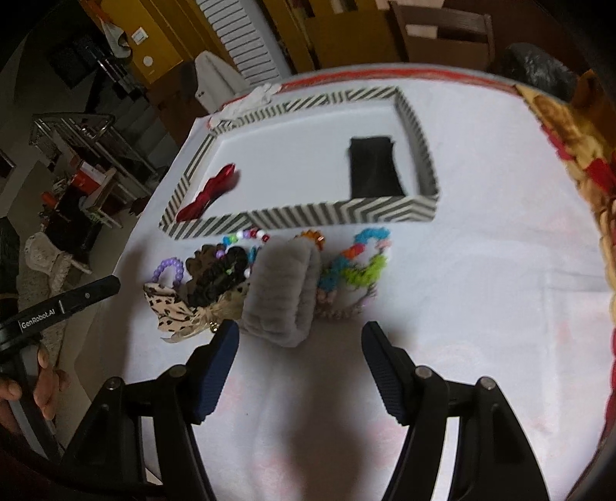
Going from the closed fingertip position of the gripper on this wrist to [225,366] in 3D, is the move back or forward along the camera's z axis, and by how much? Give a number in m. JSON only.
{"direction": "back", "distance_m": 0.036}

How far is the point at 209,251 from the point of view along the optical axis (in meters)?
0.250

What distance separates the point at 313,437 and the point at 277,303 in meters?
0.113

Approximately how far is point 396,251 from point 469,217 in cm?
8.6

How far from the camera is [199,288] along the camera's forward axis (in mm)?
212

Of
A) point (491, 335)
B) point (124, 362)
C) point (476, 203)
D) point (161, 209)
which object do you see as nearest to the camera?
point (491, 335)

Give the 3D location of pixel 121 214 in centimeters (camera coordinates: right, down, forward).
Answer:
(-220.0, -62.0, 229.4)

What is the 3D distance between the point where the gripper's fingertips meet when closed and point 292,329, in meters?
0.031

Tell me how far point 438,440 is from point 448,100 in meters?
0.441

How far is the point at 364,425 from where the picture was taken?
0.141 metres

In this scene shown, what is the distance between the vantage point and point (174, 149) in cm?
206.3

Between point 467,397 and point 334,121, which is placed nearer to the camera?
point 467,397

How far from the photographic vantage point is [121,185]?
1982 millimetres

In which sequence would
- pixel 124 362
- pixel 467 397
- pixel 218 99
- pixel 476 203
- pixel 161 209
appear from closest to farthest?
pixel 467 397 → pixel 476 203 → pixel 124 362 → pixel 161 209 → pixel 218 99

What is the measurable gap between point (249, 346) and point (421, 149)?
0.259 m

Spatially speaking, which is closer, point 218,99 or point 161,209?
point 161,209

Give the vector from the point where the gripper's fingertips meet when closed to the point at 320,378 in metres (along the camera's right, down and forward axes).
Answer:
(0.016, 0.054, 0.040)

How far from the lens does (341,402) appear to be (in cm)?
15.5

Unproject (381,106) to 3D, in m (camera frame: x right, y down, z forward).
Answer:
(0.128, -0.238, 0.284)

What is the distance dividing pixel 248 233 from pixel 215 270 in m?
0.058

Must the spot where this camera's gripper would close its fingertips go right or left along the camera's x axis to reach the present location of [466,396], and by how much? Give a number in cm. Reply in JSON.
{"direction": "right", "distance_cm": 6.0}

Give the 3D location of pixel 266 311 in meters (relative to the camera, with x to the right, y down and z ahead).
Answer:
(-0.022, 0.034, 0.164)

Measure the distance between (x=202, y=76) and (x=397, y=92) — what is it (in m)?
0.922

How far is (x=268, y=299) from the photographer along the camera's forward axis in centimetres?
16.6

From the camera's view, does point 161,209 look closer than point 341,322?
No

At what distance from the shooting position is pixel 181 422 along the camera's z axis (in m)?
0.052

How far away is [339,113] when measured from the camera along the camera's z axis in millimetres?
309
